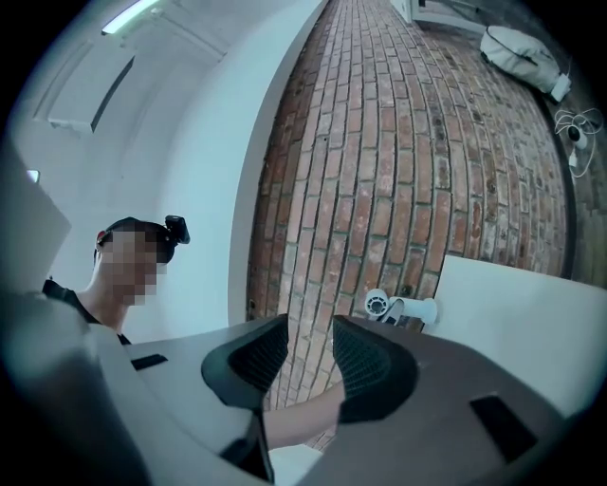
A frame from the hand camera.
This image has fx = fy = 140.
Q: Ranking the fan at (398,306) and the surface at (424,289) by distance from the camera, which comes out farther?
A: the surface at (424,289)
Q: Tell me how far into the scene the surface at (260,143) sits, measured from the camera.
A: 49.2 centimeters
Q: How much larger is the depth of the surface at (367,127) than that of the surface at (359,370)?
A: 31.9 centimeters
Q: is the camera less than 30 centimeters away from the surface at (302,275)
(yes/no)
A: no
